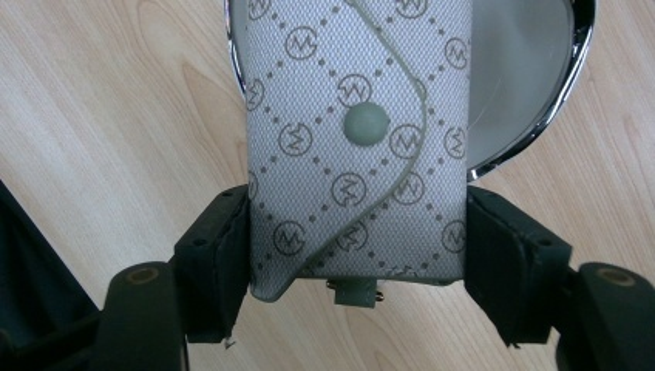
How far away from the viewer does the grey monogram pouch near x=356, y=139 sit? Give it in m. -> 0.074 metres
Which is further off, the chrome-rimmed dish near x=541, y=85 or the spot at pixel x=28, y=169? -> The spot at pixel x=28, y=169
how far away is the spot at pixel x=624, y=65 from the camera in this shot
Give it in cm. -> 21.9 centimetres
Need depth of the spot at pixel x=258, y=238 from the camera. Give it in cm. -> 8.1 centimetres
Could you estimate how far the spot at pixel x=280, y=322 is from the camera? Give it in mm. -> 221 millimetres
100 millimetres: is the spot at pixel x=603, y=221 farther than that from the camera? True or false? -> True
